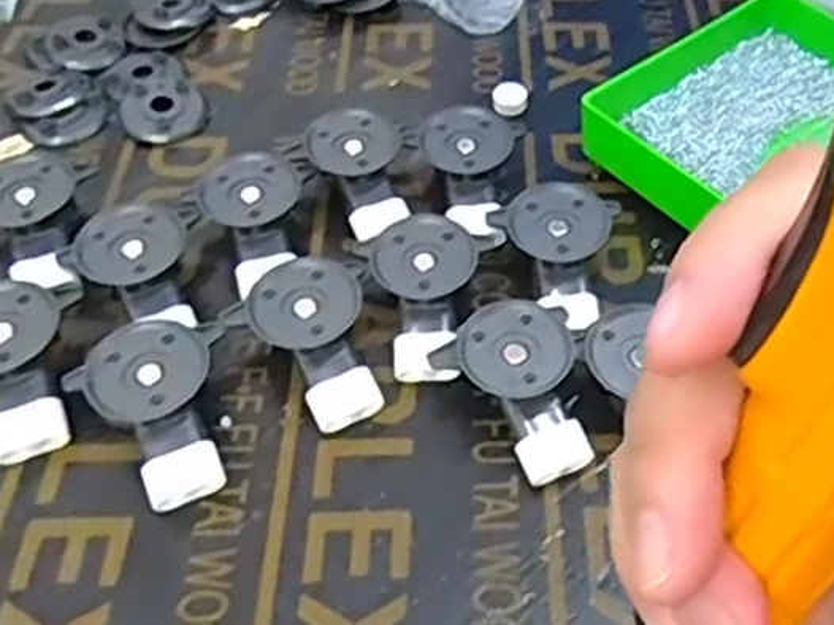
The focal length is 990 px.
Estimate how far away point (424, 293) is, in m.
0.390
